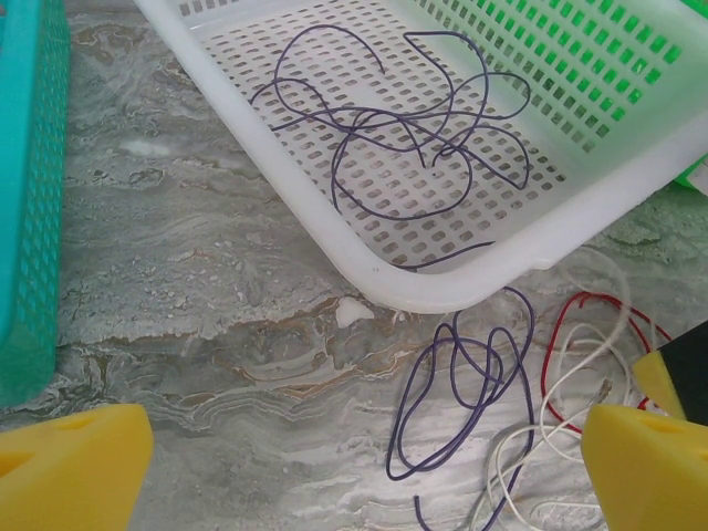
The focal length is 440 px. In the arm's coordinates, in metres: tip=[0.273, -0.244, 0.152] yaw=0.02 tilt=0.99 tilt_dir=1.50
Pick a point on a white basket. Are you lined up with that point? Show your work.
White basket: at (564, 210)
Where the gripper would land if lowered vertically: (330, 480)
Error right in the picture ≈ 0.082 m
Error up in the picture ≈ 0.086 m
Picture right, in the arm's axes = (cos(yaw), sin(yaw)) = (cos(0.02), sin(0.02)) = (1.000, 0.020)
Picture up, in the arm's axes = (-sin(yaw), cos(yaw)) = (-0.020, 1.000)
Move = error right × picture right + error up × picture up = 0.082 × (1.000, 0.020) + 0.086 × (-0.020, 1.000) = (0.080, 0.088) m
New position = tip + move = (0.273, -0.244) + (0.080, 0.088) = (0.353, -0.156) m
Distance to move = √(0.080² + 0.088²) = 0.119 m
Lined up (within 0.02 m)? 0.119 ≥ 0.02, so no
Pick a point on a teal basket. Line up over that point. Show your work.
Teal basket: at (35, 43)
Where the gripper would land if lowered vertically: (330, 480)
Error right in the picture ≈ -0.134 m
Error up in the picture ≈ 0.155 m
Picture right, in the arm's axes = (cos(yaw), sin(yaw)) = (cos(0.02), sin(0.02)) = (1.000, 0.020)
Picture up, in the arm's axes = (-sin(yaw), cos(yaw)) = (-0.020, 1.000)
Move = error right × picture right + error up × picture up = -0.134 × (1.000, 0.020) + 0.155 × (-0.020, 1.000) = (-0.137, 0.152) m
New position = tip + move = (0.273, -0.244) + (-0.137, 0.152) = (0.136, -0.092) m
Distance to move = √((-0.137)² + 0.152²) = 0.205 m
Lined up already (within 0.02 m)? 0.205 ≥ 0.02, so no
